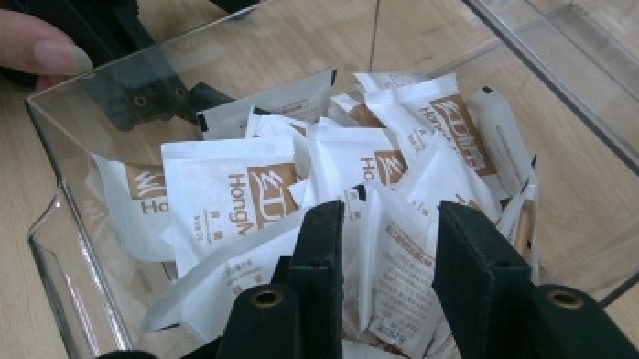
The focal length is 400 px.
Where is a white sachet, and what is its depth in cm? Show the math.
Location: (231, 176)
Endpoints: (171, 209), (293, 201)
Span in pixels = √((293 − 171)² + (209 − 201)²) = 122 px
Real span ≈ 4.4 cm
Distance = focal length × real span ÷ span in pixels = 400 × 4.4 ÷ 122 = 14.4 cm
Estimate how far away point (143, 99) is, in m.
0.163
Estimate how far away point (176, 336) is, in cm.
11.5
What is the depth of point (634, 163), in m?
0.111
